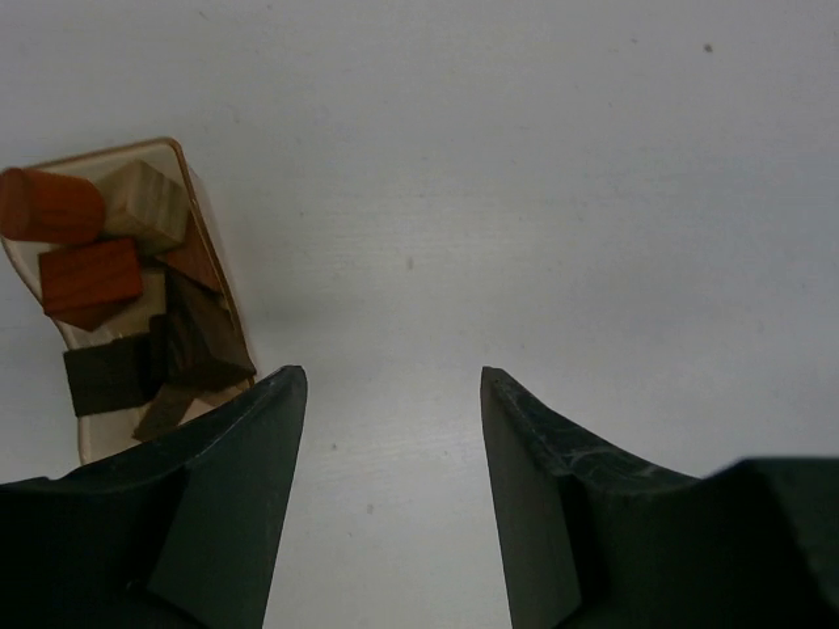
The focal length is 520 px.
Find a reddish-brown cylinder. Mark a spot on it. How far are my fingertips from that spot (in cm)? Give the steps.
Where the fingertips would meet: at (391, 377), depth ~ 14.9 cm
Reddish-brown cylinder: at (45, 206), depth ~ 20.2 cm
Forward = object depth - fingertip depth = 20.2 - 14.9 = 5.3 cm
Right of the fingertips ~ -13.9 cm
Down from the fingertips ~ -6.2 cm
Straight-line distance = sqrt(forward**2 + right**2 + down**2) = sqrt(5.3**2 + (-13.9)**2 + (-6.2)**2) = 16.1 cm
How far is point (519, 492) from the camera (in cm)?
9.4
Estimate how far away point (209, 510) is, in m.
0.08
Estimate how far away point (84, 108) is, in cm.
27.5
